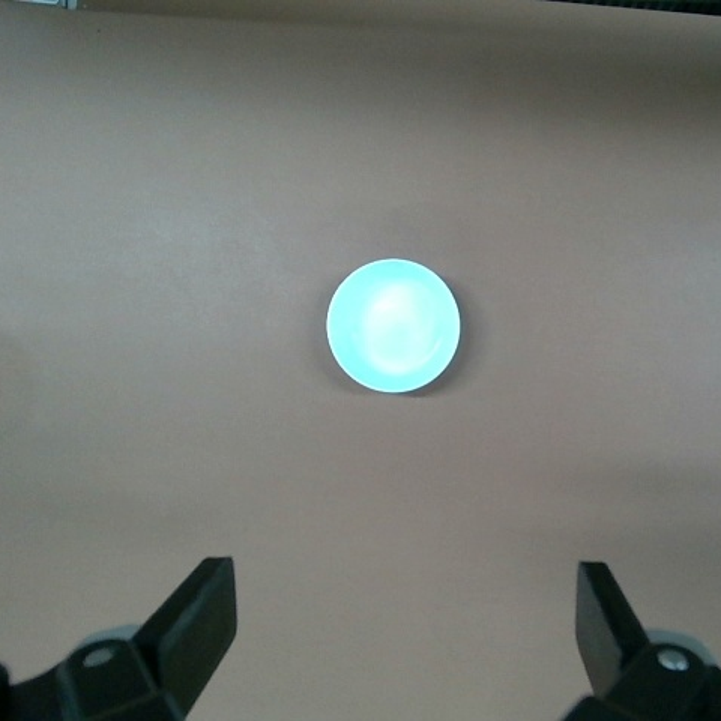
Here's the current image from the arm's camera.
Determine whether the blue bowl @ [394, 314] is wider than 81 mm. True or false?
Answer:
true
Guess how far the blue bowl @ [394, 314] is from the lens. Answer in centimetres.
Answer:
Roughly 55.4 cm.
